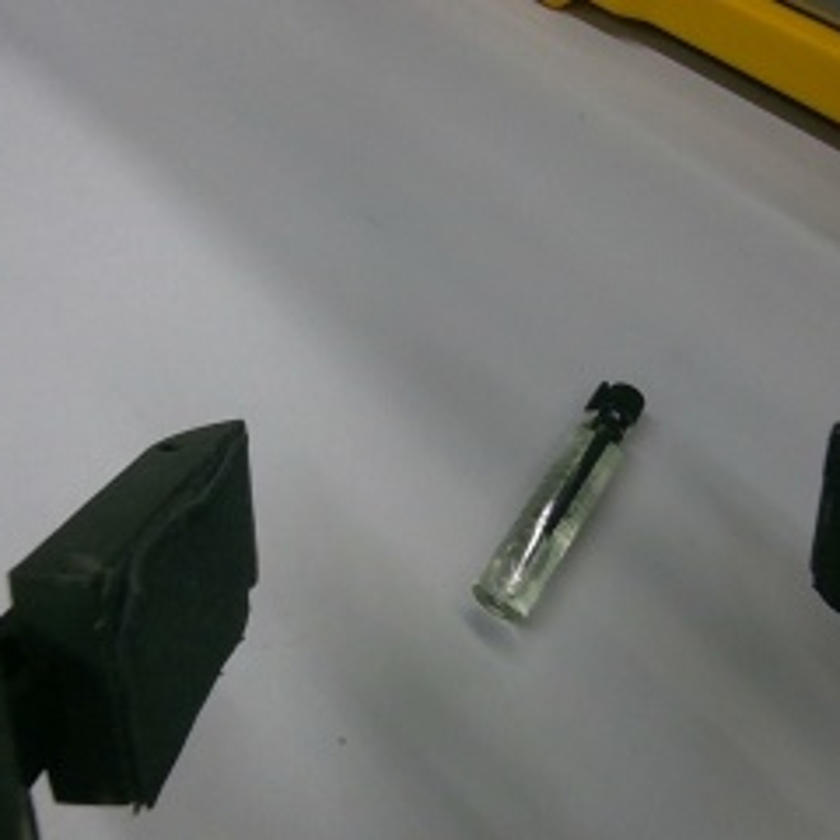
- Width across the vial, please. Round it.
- ~0.01 m
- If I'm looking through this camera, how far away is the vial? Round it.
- ~0.14 m
